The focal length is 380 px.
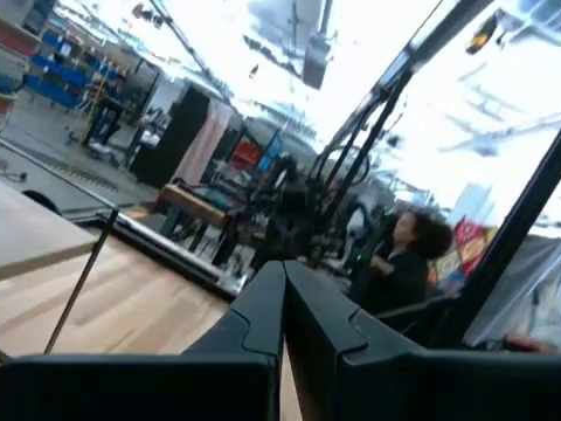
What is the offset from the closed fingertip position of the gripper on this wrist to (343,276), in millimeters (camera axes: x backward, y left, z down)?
(-2182, -366, 375)

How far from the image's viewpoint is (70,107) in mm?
4786

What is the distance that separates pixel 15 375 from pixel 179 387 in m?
0.01

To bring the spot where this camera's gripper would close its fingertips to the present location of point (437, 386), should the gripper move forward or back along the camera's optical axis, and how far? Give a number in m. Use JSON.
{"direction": "back", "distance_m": 0.073}

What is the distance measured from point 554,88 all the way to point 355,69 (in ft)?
6.02

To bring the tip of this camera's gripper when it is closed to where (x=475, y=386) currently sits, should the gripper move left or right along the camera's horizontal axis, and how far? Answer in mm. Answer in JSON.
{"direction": "right", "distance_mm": 17}

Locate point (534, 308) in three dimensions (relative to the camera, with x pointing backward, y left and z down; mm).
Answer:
(-2681, -1719, 665)

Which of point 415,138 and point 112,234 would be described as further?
point 415,138

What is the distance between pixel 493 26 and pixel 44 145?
4829 millimetres

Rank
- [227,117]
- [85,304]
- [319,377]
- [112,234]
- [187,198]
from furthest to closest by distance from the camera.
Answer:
1. [227,117]
2. [187,198]
3. [112,234]
4. [85,304]
5. [319,377]

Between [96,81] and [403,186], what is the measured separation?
4.03m

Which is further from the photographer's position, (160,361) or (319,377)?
(319,377)

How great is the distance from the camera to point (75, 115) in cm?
481.9

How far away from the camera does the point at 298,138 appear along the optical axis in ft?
14.70

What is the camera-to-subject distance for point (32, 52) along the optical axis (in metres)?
0.22

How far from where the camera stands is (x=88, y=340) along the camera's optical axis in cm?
41.6

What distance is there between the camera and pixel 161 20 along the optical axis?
4.42 m

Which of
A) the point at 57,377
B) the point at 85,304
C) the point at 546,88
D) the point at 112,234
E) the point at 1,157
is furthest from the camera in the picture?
the point at 1,157

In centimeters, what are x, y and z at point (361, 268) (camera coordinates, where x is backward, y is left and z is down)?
(-223.9, -46.6, 33.7)

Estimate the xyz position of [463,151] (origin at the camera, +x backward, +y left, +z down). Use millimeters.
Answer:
(-4219, -1956, -633)

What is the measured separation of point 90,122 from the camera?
4.83 meters

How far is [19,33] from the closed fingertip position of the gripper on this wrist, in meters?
0.22

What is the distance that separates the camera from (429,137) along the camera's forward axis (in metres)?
4.27

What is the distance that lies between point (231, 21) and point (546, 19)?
3080 mm

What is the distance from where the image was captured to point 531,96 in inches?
133.55

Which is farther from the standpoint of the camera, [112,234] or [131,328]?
[112,234]

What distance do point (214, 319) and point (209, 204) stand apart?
1.41 m
